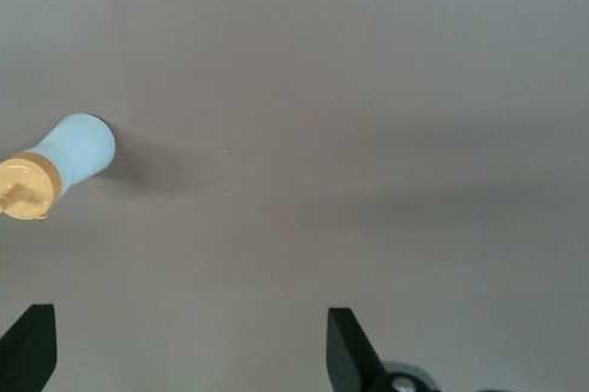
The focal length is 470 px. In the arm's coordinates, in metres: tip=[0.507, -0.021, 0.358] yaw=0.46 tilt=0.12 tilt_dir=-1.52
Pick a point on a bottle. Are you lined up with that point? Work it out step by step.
Bottle: at (26, 183)
Where the gripper would land: (227, 129)
Gap right in the image ≈ -0.157 m
Gap up in the image ≈ -0.014 m
Image right, in the arm's axes = (cos(yaw), sin(yaw)) = (cos(0.46), sin(0.46)) = (0.896, 0.444)
Image up, in the arm's axes = (-sin(yaw), cos(yaw)) = (-0.444, 0.896)
Move = gap right × image right + gap up × image up = -0.157 × (0.896, 0.444) + (-0.014) × (-0.444, 0.896) = (-0.134, -0.082) m
New position = tip + move = (0.507, -0.021) + (-0.134, -0.082) = (0.373, -0.103) m
Distance to move = √((-0.134)² + (-0.082)²) = 0.157 m
Lined up (within 0.02 m)? 0.157 ≥ 0.02, so no
